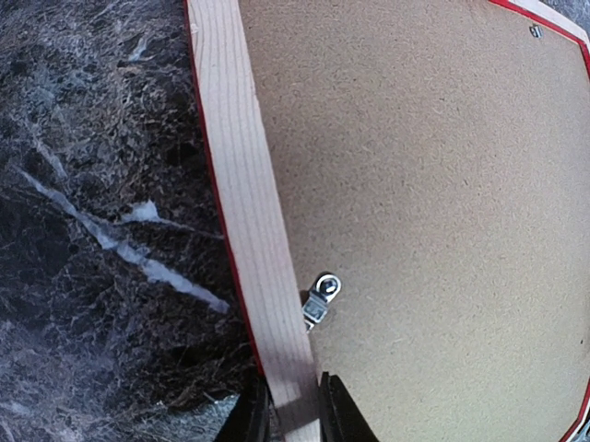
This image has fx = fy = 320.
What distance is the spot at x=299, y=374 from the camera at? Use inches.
3.3
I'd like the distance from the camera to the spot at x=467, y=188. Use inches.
4.4
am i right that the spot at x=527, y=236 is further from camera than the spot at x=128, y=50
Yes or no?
Yes
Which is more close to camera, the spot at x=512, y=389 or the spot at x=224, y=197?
spot at x=224, y=197
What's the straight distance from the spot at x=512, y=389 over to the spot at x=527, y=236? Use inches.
3.6
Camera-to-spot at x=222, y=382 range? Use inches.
4.0
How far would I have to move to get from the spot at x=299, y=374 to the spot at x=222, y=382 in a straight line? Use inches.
1.4
